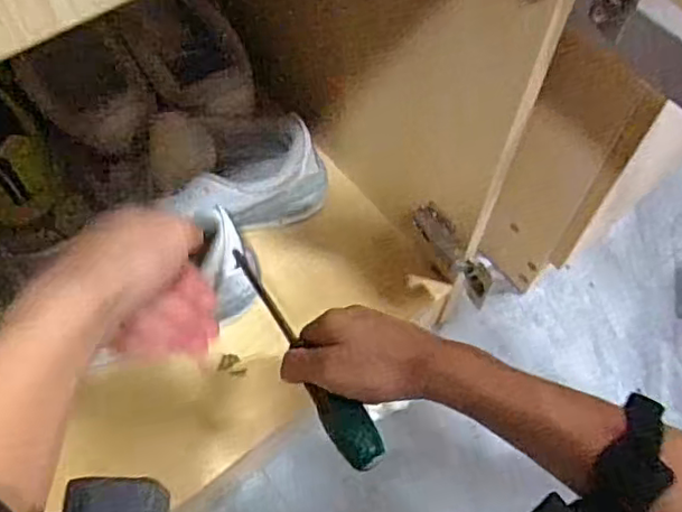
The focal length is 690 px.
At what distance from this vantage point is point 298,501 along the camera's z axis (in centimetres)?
66.5

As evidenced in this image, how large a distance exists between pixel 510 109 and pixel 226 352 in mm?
338

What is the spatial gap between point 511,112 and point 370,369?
0.19 m

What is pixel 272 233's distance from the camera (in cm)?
68.2

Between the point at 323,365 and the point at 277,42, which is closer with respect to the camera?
the point at 323,365

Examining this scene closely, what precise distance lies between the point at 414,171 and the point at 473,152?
0.10 meters

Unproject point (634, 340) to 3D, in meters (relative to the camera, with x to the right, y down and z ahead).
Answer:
(0.319, 0.091, 0.742)

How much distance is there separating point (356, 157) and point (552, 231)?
203 millimetres

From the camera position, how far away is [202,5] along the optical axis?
24.98 inches

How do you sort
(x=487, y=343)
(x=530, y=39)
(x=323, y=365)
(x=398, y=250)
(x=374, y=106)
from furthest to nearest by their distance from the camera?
(x=487, y=343) → (x=398, y=250) → (x=374, y=106) → (x=323, y=365) → (x=530, y=39)

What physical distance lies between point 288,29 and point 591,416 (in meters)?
0.44

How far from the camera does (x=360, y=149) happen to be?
665 millimetres

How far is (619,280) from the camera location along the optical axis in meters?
0.77

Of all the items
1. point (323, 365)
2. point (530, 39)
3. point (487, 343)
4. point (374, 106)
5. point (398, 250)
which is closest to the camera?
point (530, 39)

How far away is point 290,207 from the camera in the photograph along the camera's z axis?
0.66m

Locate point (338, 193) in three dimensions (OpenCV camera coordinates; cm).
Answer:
(-0.2, -6.3, 68.4)

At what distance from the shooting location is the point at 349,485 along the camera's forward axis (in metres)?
0.67

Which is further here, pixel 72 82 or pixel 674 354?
pixel 674 354

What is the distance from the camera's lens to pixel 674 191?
829 millimetres

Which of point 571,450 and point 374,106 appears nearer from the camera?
point 571,450

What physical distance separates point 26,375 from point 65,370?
0.67 inches

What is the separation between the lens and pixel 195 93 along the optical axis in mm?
660

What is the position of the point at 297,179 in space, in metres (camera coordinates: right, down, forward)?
(-0.039, -0.069, 0.623)
